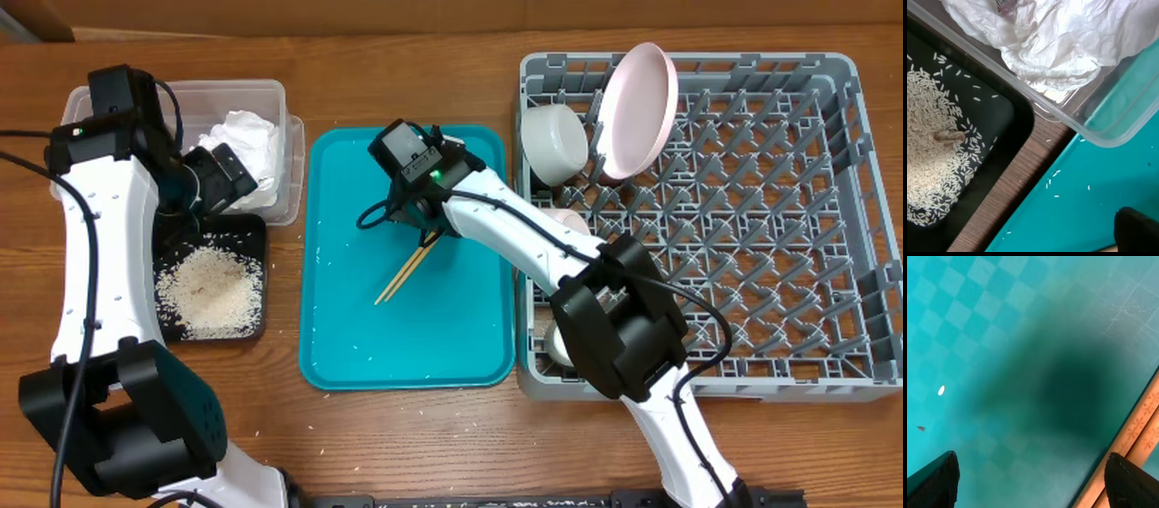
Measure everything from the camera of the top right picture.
Q: How far must I translate sideways so my jaws align with the teal tray at <1119, 168>? No need to be exact.
A: Right 13 cm
Q: Project the fingertip-to-teal tray at <1119, 168> vector onto the approach axis: how long is it? No need to be exact.
A: About 16 cm
